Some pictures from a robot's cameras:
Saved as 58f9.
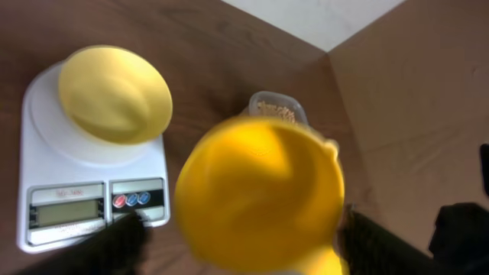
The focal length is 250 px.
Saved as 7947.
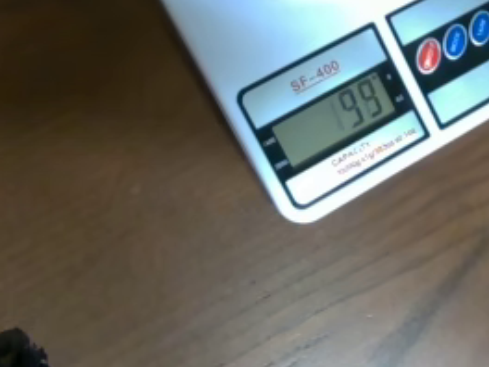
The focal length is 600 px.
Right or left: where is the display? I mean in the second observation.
Right.

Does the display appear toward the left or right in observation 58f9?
Left.

